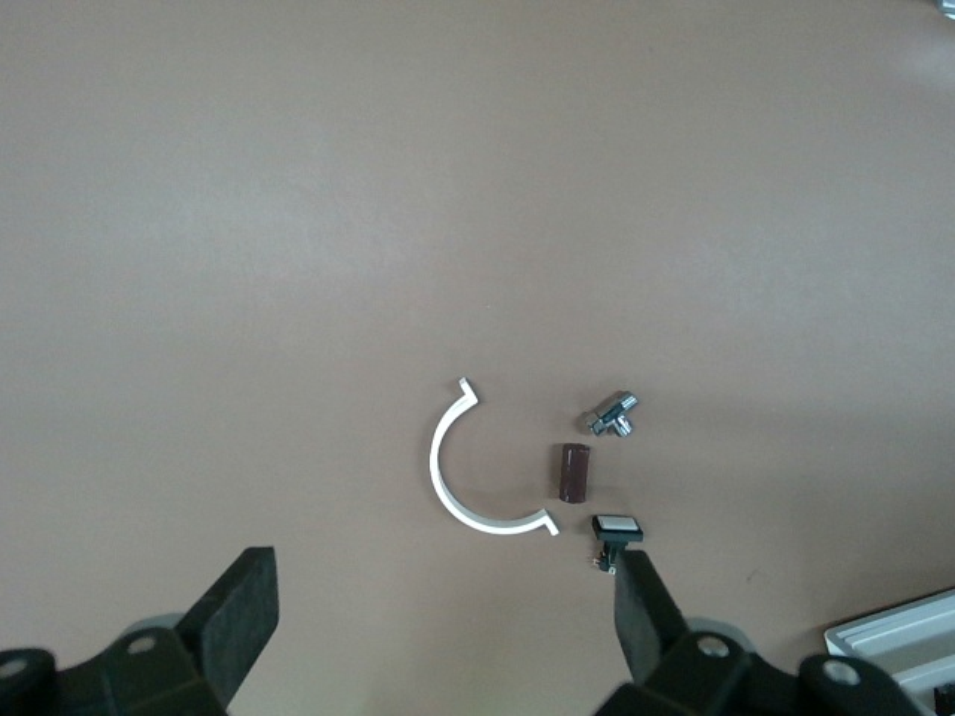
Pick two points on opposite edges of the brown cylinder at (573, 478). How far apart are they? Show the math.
Real span ≈ 6.4 cm
Edge pixels: (571, 502), (576, 444)
Span in pixels = √((576 − 571)² + (502 − 444)²) = 58 px
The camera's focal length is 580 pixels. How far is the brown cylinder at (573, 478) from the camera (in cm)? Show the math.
Depth = focal length × real span / span in pixels = 580 × 6.4 / 58 = 64.0 cm
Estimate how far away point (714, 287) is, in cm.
63.6
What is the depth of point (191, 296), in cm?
61.3
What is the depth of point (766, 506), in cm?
66.6
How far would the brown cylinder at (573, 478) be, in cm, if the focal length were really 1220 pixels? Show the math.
Depth = focal length × real span / span in pixels = 1220 × 6.4 / 58 = 134.6 cm
